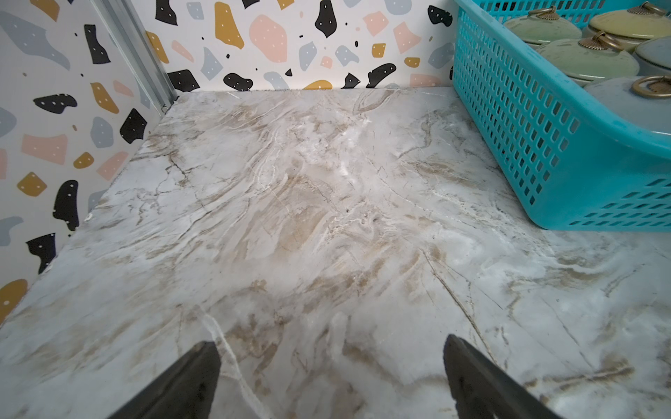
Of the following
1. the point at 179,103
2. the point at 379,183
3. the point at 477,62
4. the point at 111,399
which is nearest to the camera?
the point at 111,399

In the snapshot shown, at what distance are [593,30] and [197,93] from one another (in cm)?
53.4

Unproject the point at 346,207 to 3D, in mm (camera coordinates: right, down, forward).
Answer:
(14, -9, 234)

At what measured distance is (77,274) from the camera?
199mm

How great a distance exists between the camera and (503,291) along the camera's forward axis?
0.180 m

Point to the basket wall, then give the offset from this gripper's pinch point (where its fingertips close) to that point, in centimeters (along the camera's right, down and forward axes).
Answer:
(526, 126), offset (17.0, -12.4, 11.0)

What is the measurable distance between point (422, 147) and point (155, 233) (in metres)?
0.300

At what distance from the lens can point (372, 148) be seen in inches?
11.36

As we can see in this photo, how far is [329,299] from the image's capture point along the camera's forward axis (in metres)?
0.180

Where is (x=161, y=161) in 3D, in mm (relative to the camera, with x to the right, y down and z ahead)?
(-208, -63, 286)

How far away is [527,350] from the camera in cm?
15.5

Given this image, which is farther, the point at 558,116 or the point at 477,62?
the point at 477,62

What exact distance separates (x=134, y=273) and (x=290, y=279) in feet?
0.436

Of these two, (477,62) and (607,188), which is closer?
(607,188)

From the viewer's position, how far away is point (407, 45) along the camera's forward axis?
371mm

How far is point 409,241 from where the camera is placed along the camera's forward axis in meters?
0.209

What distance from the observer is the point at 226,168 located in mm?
274

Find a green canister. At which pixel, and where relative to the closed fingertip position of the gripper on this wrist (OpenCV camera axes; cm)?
(588, 59), offset (21.7, -17.5, 10.4)

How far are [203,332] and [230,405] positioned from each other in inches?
1.96
